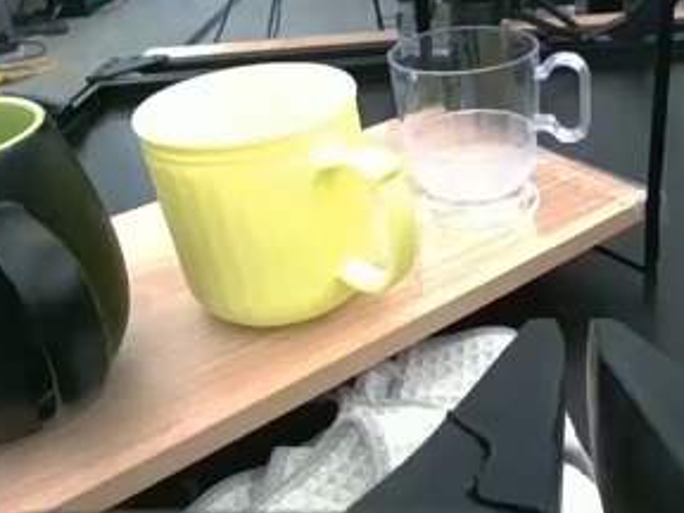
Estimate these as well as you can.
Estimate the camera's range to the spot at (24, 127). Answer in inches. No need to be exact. 12 in
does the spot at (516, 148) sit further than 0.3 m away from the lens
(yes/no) yes
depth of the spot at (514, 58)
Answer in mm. 385 mm
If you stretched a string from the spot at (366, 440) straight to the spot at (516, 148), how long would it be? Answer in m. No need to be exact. 0.18 m
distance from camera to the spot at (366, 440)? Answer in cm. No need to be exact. 28 cm
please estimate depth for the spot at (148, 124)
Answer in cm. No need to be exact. 31 cm
